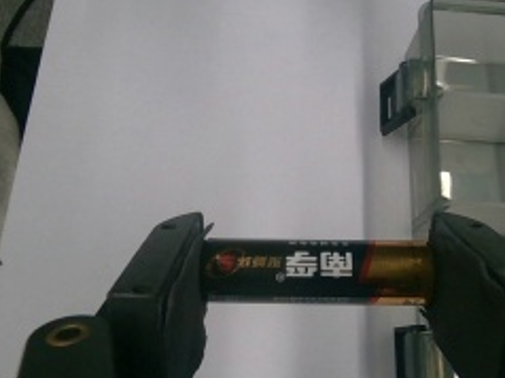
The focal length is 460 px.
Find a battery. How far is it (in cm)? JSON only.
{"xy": [257, 270], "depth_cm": 8.3}
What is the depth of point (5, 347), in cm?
19.5
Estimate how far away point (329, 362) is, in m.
0.200
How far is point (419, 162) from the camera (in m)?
0.219
